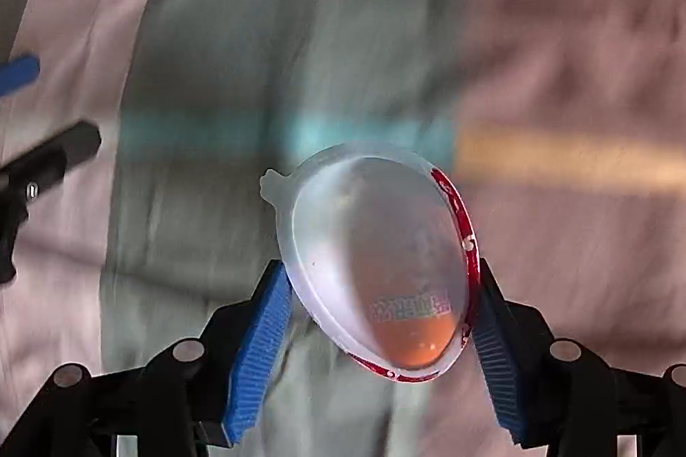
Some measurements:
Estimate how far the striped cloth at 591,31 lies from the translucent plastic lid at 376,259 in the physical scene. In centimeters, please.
I get 13cm.
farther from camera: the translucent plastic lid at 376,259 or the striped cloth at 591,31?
the striped cloth
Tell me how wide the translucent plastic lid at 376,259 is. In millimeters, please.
roughly 51mm
